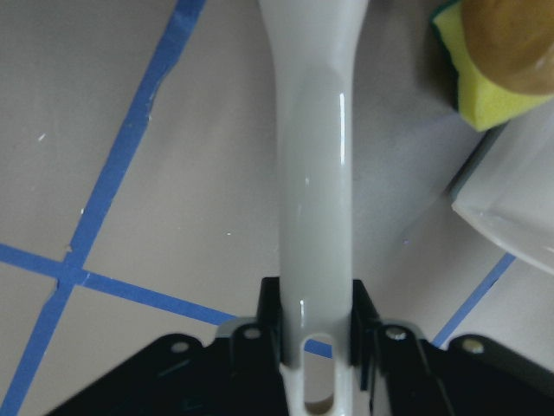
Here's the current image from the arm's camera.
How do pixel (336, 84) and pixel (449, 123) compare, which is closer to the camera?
Pixel (336, 84).
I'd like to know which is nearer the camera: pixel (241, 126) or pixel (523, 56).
Pixel (523, 56).
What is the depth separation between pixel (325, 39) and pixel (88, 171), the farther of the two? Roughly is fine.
7 cm.
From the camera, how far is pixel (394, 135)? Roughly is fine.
21 cm.
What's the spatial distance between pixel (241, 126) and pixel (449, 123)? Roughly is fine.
11 cm.
